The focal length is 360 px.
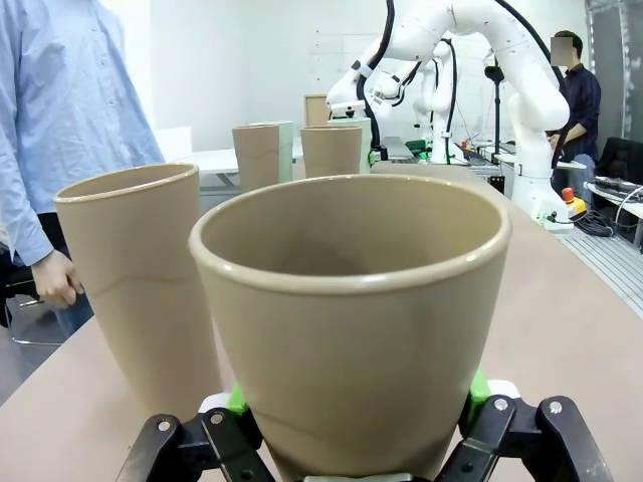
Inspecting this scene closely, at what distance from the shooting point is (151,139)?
30.68 inches

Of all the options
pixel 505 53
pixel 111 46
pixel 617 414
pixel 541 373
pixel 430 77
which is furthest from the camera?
pixel 430 77

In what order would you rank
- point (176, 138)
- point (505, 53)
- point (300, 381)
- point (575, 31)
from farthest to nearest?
point (575, 31) > point (176, 138) > point (505, 53) > point (300, 381)

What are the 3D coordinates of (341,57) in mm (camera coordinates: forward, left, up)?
(3293, -186, 1888)

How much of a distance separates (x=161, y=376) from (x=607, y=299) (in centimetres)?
45.1

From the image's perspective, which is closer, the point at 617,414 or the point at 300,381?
the point at 300,381

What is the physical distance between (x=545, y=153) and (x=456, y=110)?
252.6cm

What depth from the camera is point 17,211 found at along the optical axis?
47.5cm

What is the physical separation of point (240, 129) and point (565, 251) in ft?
1.87

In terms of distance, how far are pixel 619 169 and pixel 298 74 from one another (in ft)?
10.03

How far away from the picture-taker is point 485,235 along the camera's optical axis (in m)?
0.09

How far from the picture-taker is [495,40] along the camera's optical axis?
791mm

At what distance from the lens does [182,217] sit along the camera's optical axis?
0.591 feet

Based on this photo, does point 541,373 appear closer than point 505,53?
Yes

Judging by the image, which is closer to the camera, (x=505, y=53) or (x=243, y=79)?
(x=505, y=53)

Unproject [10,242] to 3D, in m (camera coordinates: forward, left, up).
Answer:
(0.500, 0.580, 0.010)

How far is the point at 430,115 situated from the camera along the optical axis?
2548 mm

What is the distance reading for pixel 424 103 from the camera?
250.5cm

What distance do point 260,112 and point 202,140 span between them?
123.4 centimetres

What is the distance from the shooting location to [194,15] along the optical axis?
7.014 feet

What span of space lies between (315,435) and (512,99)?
108.9 cm

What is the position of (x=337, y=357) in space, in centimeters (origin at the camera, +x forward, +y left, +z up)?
(6.4, -0.3, -2.0)

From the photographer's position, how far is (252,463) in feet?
0.25
